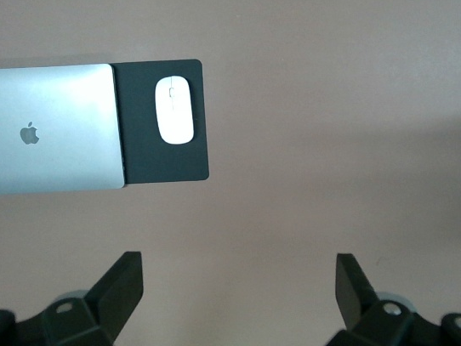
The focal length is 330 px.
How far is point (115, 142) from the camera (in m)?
0.560
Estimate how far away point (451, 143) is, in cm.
58.6
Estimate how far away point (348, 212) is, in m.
0.598
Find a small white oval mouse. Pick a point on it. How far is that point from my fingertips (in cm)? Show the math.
Where the fingertips would meet: pixel (238, 270), depth ≈ 16.4 cm
Small white oval mouse: pixel (173, 93), depth ≈ 54.8 cm
Forward = object depth - fingertip depth = 54.8 - 16.4 = 38.4 cm
Right of the fingertips ≈ -13.3 cm
Down from the fingertips ≈ -15.0 cm
Straight-line distance = √(forward² + right² + down²) = √(38.4² + (-13.3)² + (-15.0)²) = 43.3 cm
